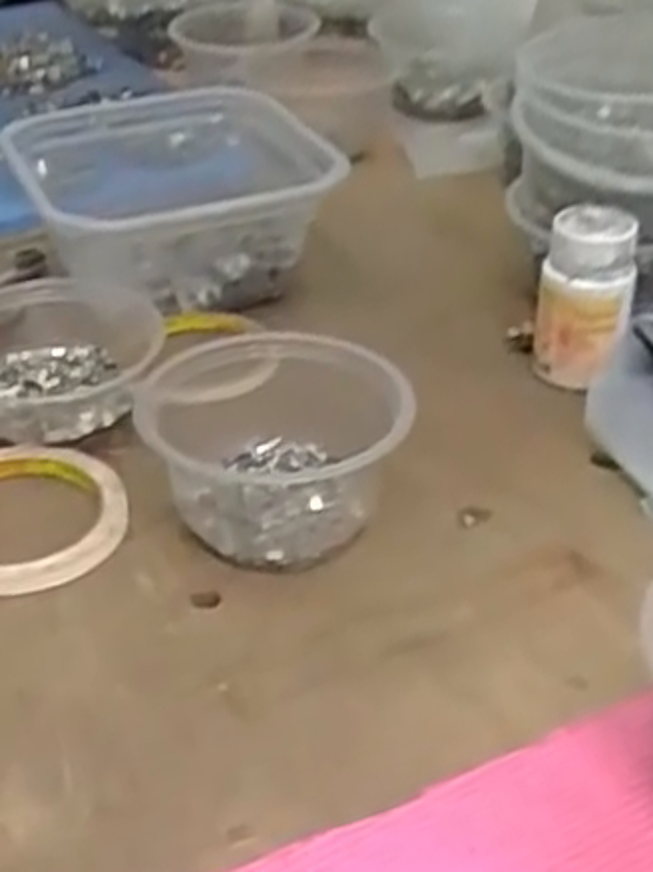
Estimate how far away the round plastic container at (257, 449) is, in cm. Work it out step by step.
Endpoints: (132, 421), (414, 421)
True size ≈ 12.6 cm
Apparent size = 414 − 132 = 282 px
Focal length ≈ 1280 px
Depth = focal length × true size / apparent size = 1280 × 12.6 / 282 = 57.2 cm
